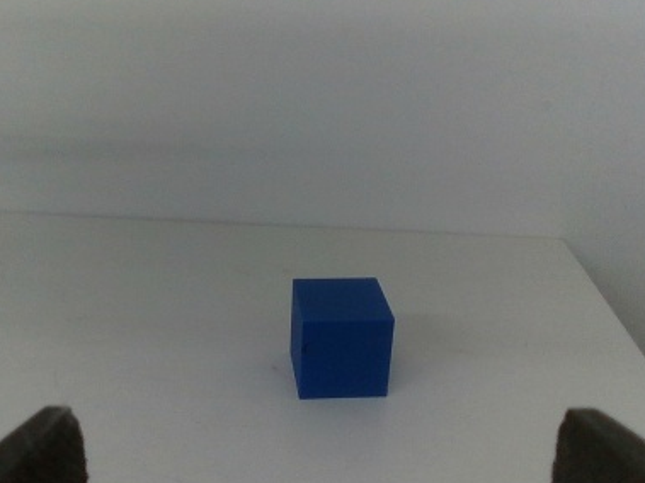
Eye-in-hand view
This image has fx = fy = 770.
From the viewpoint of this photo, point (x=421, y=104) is 62.6 cm away.
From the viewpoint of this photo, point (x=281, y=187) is 65.5 cm away.
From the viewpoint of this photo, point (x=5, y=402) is 40.7 cm away.
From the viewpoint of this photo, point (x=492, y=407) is 43.4 cm away.
